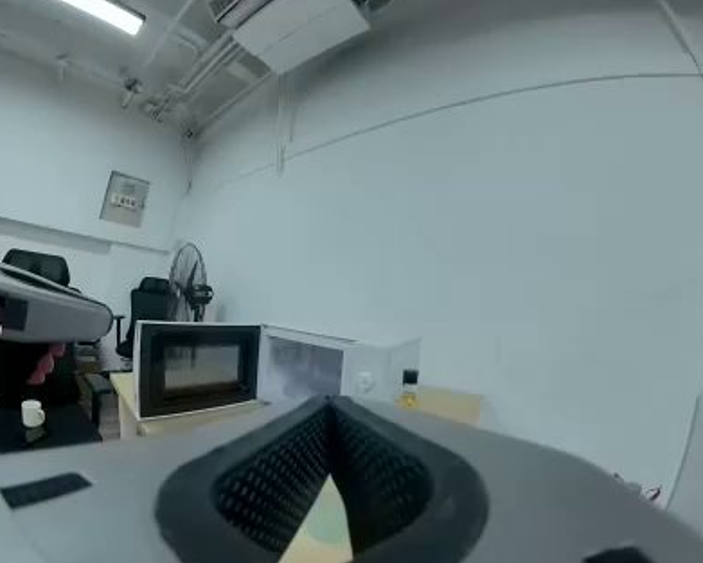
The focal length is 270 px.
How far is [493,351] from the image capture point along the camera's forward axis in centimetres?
101.9

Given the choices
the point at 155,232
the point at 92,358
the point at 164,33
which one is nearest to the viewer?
the point at 164,33

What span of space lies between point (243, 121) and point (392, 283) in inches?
90.13

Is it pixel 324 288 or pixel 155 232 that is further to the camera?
pixel 155 232

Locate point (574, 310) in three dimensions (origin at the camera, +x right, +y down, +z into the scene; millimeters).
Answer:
(832, 124, 869)

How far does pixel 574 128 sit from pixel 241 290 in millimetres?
2201

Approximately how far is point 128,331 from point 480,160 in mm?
3295

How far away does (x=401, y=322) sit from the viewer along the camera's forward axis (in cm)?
124.8

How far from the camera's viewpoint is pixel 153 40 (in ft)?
4.841

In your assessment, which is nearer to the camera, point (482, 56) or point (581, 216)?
point (581, 216)

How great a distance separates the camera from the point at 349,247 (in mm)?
1455

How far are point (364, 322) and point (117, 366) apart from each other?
2783mm

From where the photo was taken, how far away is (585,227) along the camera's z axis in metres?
0.865

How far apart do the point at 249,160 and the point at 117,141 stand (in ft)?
5.418

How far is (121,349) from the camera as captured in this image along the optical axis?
207.5 centimetres

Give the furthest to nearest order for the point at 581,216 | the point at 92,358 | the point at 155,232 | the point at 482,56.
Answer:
the point at 155,232 > the point at 92,358 > the point at 482,56 > the point at 581,216

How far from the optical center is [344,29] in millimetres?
1348

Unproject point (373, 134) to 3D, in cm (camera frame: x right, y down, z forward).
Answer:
(13.5, -86.3, 145.8)

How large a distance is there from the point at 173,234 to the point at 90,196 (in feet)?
3.280

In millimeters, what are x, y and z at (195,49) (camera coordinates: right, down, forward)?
(-1371, -2022, 1674)

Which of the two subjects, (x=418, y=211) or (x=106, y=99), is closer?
(x=418, y=211)

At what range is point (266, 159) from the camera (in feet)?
6.534

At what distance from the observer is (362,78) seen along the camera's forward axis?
5.122 feet
